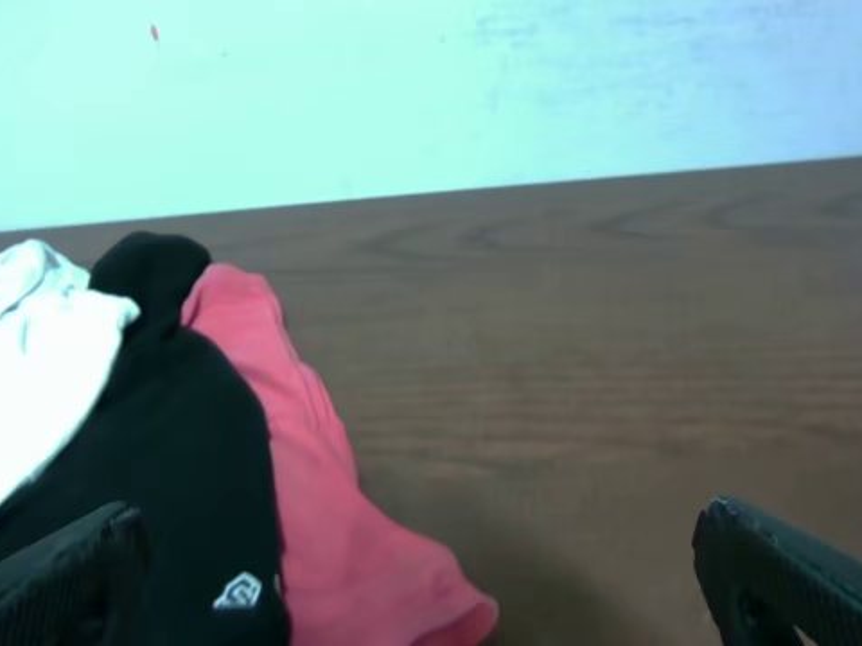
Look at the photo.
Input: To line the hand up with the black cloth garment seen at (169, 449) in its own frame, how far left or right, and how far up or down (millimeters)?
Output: Aligning the claw with the black cloth garment seen at (169, 449) in the end effector's frame takes 131 millimeters to the left and 119 millimeters down.
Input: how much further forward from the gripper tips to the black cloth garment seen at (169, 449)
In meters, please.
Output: Approx. 0.171 meters.
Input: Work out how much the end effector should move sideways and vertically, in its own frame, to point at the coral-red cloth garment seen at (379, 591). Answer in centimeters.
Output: The gripper should go 1.7 centimeters to the left and 13.1 centimeters down.
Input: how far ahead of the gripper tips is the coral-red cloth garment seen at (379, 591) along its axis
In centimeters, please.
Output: 9.5 centimeters forward.
